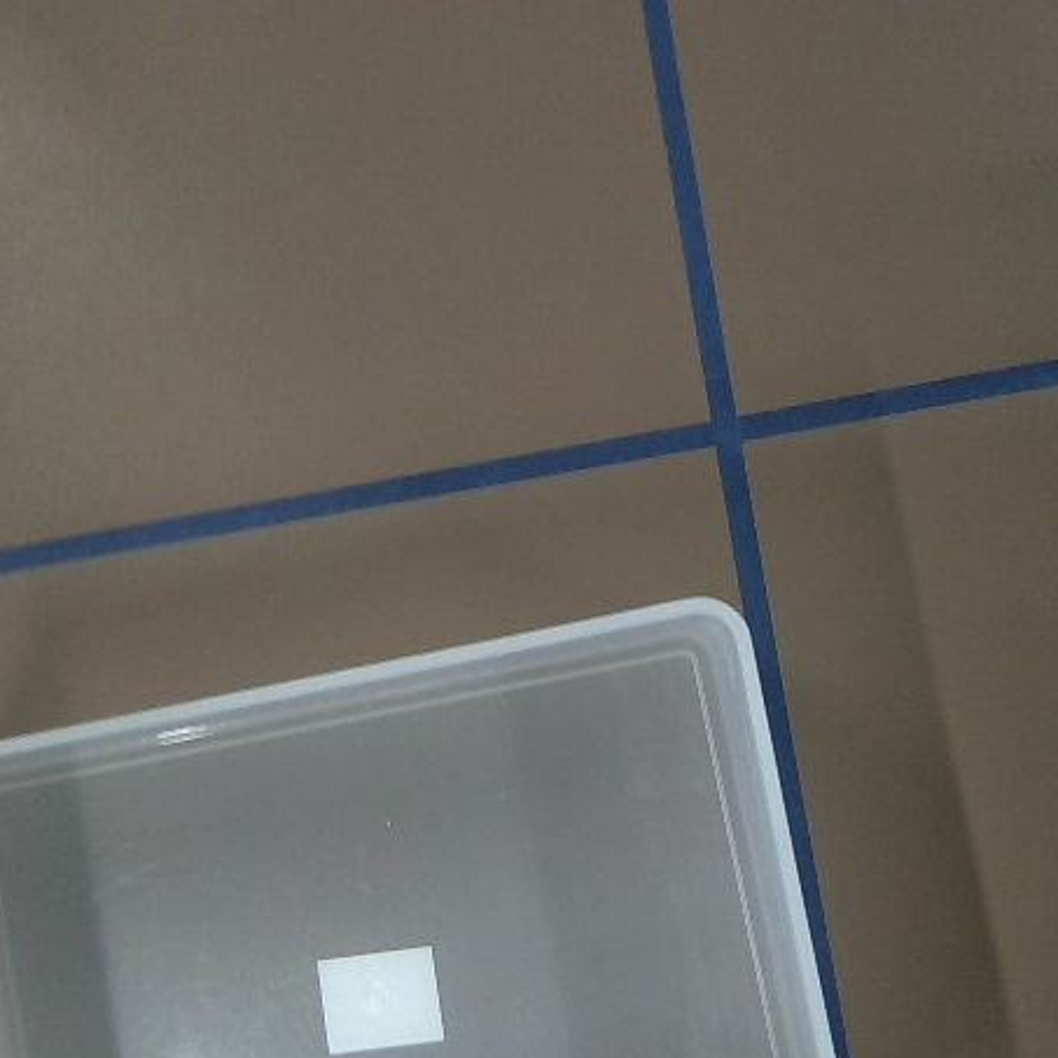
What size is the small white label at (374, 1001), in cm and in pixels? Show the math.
Physical size: about 4.4 cm
Edge pixels: (324, 1008), (437, 993)
Size in the image = sqrt((437 - 324)^2 + (1008 - 993)^2) = 114 px
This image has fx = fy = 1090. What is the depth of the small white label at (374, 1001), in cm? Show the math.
Depth = focal length * physical size / size in the image = 1090 * 4.4 / 114 = 42.1 cm
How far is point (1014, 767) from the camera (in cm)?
39.6
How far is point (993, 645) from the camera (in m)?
0.399
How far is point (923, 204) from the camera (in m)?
0.411
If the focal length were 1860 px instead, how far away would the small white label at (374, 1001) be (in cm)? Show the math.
Depth = focal length * physical size / size in the image = 1860 * 4.4 / 114 = 71.8 cm
